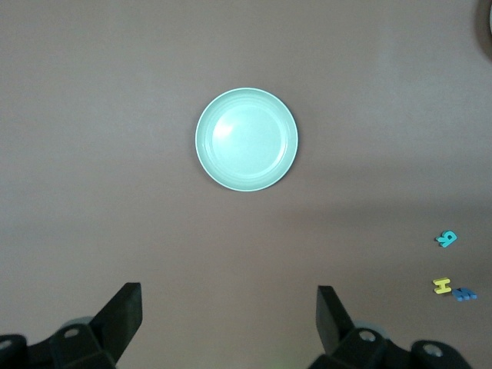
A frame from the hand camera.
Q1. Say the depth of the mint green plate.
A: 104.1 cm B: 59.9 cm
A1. B

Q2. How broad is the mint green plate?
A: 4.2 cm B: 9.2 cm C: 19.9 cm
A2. C

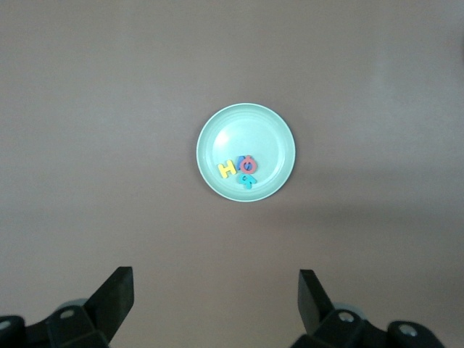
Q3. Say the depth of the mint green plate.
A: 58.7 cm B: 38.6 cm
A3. A

